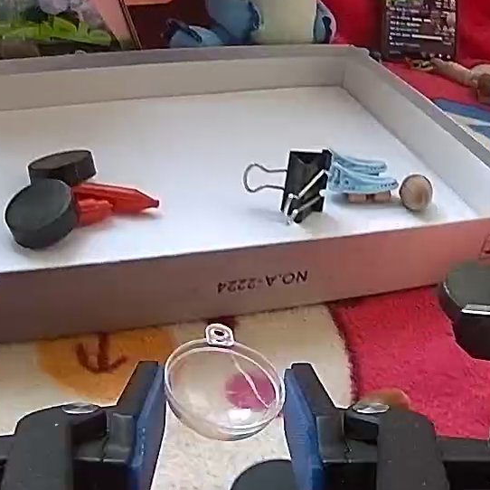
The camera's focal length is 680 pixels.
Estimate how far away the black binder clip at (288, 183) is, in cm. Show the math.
True size: about 3.1 cm
Endpoints: (287, 157), (291, 221)
Apparent size = sqrt((291 - 287)^2 + (221 - 157)^2) = 64 px
Distance from the camera = focal length * true size / apparent size = 680 * 3.1 / 64 = 32.9 cm
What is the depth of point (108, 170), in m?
0.352
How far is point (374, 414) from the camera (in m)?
0.105
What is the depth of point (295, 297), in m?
0.268
